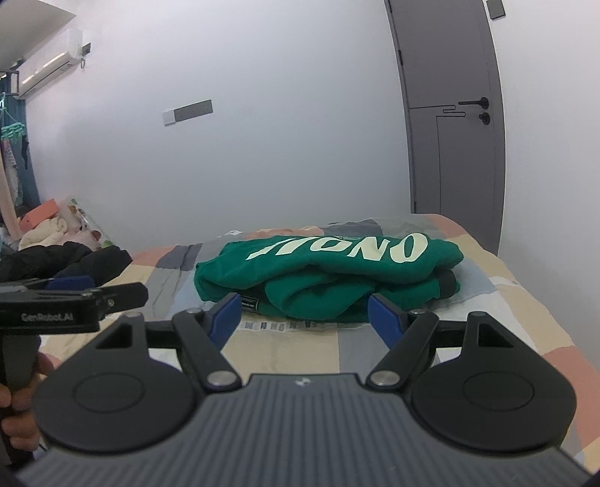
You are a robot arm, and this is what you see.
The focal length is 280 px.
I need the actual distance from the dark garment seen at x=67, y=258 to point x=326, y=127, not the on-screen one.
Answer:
~1.48m
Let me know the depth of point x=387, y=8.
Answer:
Around 1.29m.
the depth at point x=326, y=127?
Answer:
I'd say 1.56m.
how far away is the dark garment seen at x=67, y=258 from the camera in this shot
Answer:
The camera is 0.72m from the dark garment seen at x=67, y=258.
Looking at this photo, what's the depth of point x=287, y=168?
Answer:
Maybe 1.62m.
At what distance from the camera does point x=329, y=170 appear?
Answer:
Close to 1.65m.
